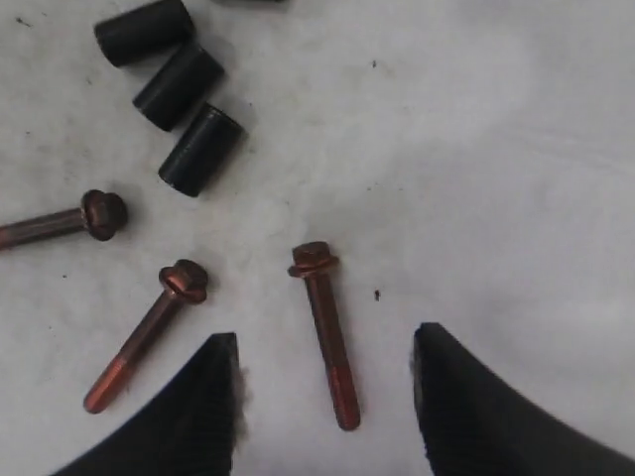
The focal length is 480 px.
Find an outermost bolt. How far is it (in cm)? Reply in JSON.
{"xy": [319, 298], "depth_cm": 18.7}
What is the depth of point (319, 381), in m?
0.199
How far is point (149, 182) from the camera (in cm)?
19.7
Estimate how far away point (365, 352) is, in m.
0.197
